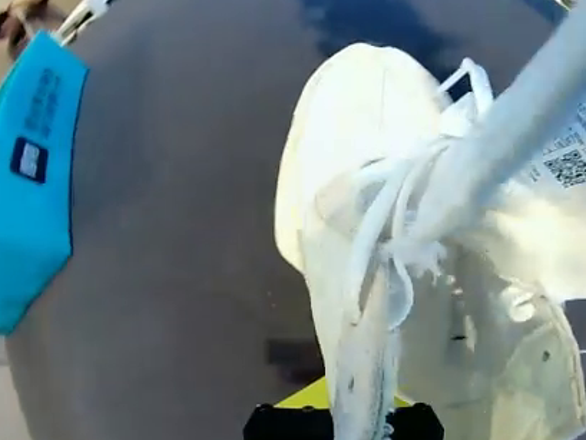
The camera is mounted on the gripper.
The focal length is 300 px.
> Please estimate how far point (452, 22) lies from point (308, 52). (in centimeters)
14.0 cm
> What's the length of the vector from point (457, 305) to point (164, 205), in centimeters?
23.1 cm
> Please tell me the depth of point (232, 379) as seen from the camera. (in centimeters)
18.6 cm
> Between point (457, 305) and point (452, 22), which is nearer the lens?
point (457, 305)
> Need depth of point (111, 285) from the camera. (in centimeters)
24.1 cm
> What is the distance between the camera and point (308, 52), in centimeters?
24.3 cm
